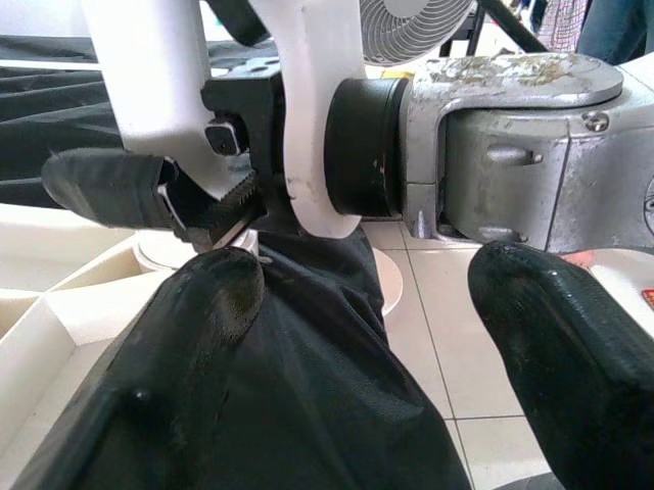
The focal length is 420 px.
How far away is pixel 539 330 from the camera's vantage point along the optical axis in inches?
2.78

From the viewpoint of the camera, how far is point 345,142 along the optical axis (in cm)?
11.1

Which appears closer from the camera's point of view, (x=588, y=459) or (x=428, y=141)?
(x=588, y=459)

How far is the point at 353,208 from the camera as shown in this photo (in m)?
0.122

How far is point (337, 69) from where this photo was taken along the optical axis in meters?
0.113

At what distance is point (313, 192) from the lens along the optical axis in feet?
0.382

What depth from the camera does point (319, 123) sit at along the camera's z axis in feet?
0.361

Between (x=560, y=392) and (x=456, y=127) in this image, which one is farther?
(x=456, y=127)

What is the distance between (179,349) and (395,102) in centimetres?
8.1

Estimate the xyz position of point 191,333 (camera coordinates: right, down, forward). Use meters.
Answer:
(-0.021, 0.014, 0.065)

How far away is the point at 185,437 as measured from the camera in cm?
6.2

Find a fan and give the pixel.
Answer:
[415,26]

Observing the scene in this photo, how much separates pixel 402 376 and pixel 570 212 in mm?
143

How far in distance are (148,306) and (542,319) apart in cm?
6.8

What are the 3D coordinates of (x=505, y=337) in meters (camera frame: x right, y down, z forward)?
(0.036, 0.019, 0.082)

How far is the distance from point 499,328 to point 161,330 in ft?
0.215

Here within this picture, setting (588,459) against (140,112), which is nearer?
(588,459)

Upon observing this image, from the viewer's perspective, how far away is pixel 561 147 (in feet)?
0.298
